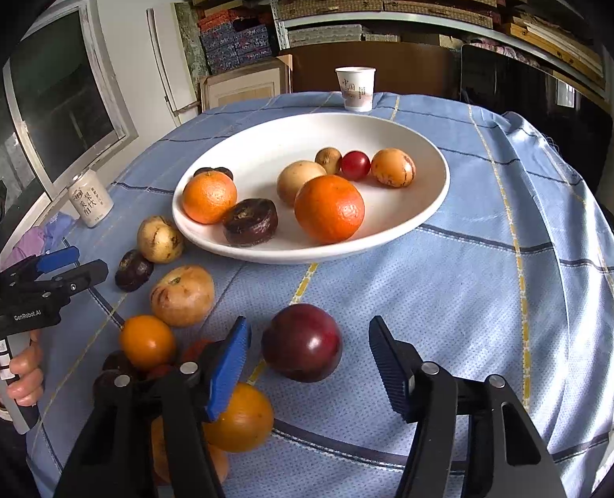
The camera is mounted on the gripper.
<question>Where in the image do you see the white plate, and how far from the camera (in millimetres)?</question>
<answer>x=387, y=125, 254 millimetres</answer>
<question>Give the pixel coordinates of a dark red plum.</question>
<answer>x=302, y=341</answer>
